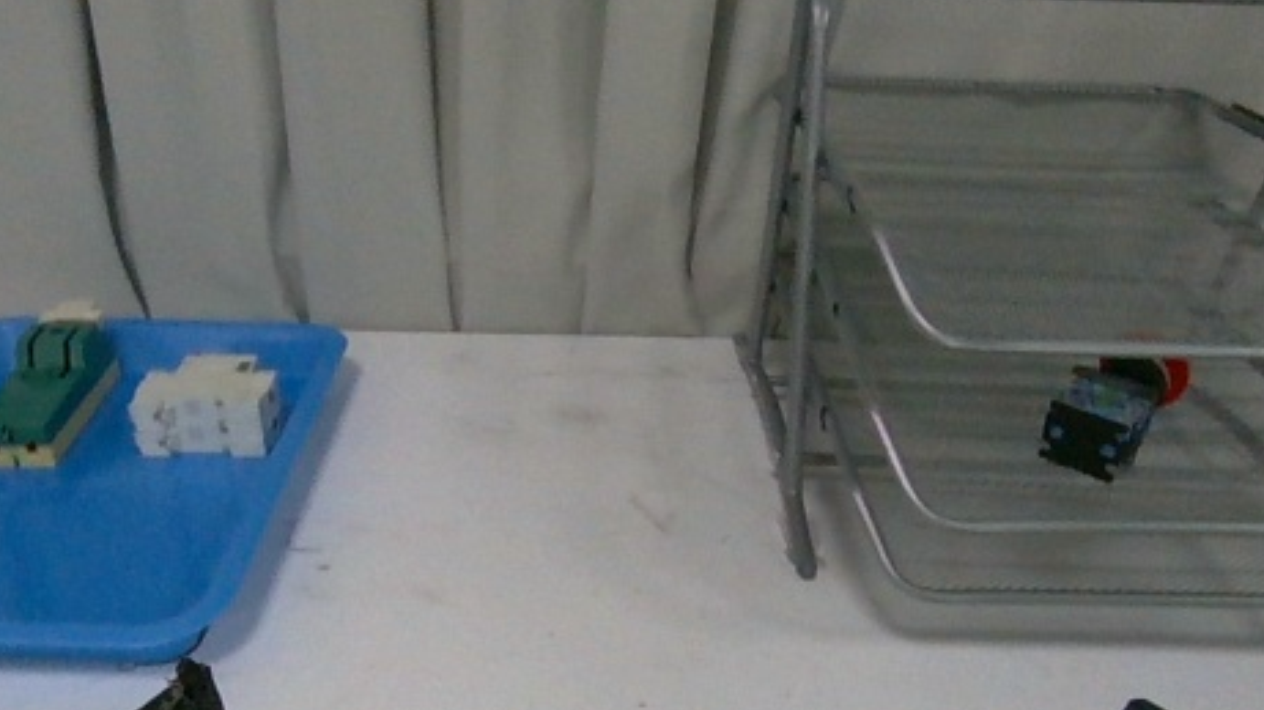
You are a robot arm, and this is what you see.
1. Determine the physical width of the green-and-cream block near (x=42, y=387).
My estimate is 5.2 centimeters.
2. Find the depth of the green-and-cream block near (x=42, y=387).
It's about 62.7 centimeters away.
